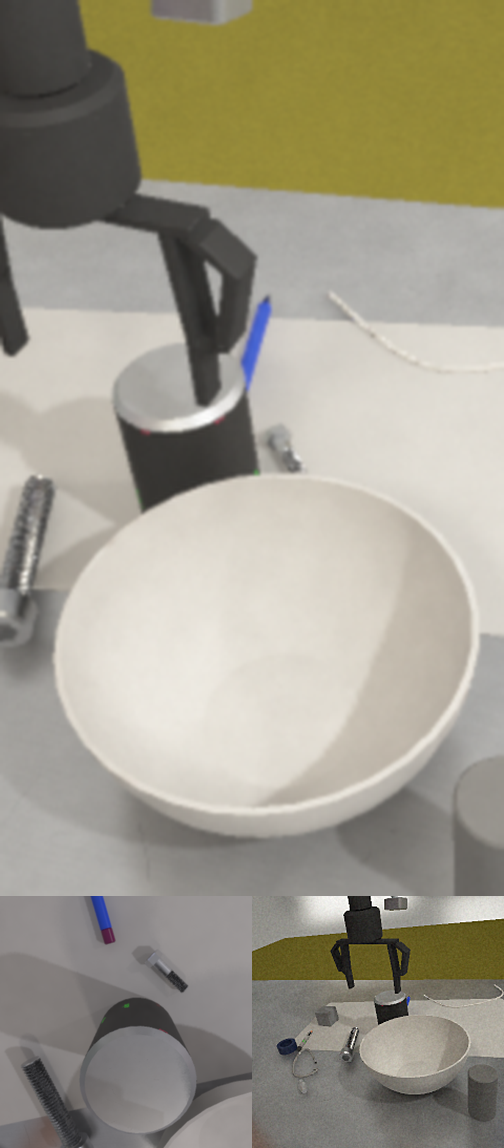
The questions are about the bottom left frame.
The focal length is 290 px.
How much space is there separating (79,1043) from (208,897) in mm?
183

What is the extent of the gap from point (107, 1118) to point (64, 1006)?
0.131 metres

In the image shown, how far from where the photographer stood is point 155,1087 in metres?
0.181

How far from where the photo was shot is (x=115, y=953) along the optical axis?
0.268 metres

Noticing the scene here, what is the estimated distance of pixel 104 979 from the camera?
0.902ft

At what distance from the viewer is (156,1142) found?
0.320 metres

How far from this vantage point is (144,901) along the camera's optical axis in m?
0.256

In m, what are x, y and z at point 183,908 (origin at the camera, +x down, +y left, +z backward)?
(-0.103, -0.052, -0.256)

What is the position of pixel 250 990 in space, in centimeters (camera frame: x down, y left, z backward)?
(-3.0, -11.9, -27.3)

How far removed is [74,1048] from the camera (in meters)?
0.294

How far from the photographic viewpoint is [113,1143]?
32.2cm

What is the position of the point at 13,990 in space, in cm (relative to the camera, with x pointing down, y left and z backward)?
(-3.1, 10.9, -28.1)

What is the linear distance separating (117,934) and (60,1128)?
7.64 inches

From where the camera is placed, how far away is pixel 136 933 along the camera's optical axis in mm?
263

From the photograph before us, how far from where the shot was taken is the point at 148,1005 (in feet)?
0.793
